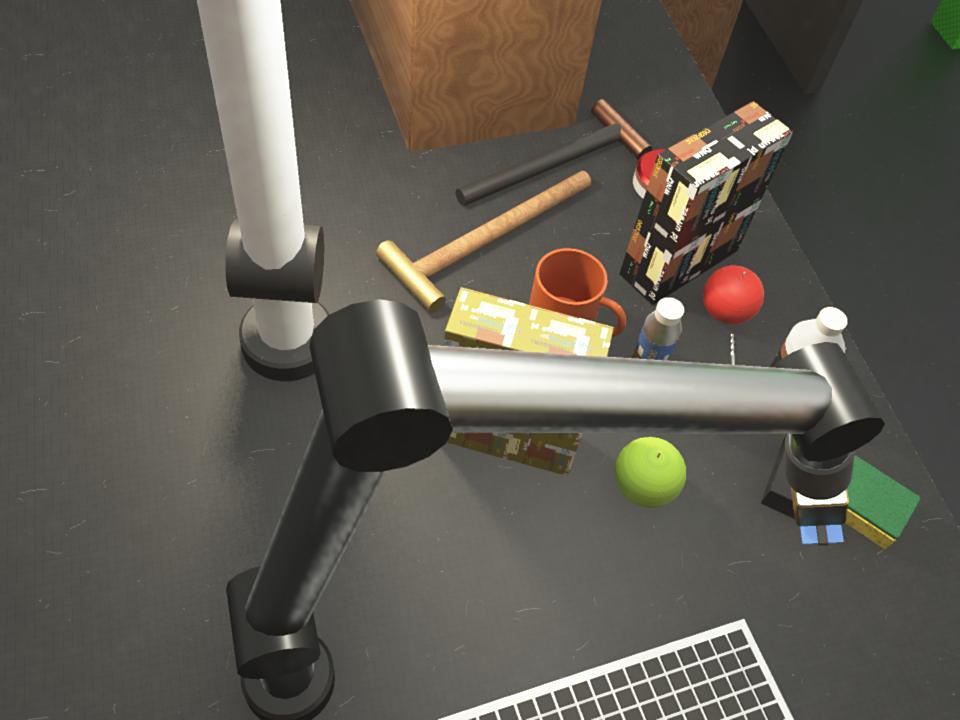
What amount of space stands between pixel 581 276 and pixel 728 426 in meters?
0.520

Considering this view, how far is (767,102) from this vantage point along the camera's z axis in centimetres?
288.8

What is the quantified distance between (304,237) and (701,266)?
529mm

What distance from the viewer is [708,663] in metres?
0.943

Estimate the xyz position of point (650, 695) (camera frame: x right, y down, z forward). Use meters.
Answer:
(0.165, 0.324, 0.920)

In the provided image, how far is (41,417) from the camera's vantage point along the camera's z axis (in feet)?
3.453

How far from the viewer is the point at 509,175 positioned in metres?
1.291

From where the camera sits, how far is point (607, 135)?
1.353 metres

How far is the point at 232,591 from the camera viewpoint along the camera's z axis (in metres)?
0.765

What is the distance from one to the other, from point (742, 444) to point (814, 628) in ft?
0.723

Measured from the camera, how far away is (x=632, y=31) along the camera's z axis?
1.530 m

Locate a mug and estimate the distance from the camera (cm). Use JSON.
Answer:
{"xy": [573, 285], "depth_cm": 118.2}

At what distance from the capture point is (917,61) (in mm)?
3066

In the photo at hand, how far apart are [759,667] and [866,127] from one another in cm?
233.6

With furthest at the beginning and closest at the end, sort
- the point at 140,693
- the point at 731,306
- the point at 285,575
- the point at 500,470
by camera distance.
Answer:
1. the point at 731,306
2. the point at 500,470
3. the point at 140,693
4. the point at 285,575

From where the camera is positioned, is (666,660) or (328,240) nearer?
(666,660)

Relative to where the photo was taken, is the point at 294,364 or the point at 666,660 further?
the point at 294,364

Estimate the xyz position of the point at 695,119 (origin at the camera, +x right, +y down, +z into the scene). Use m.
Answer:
(0.322, -0.359, 1.423)
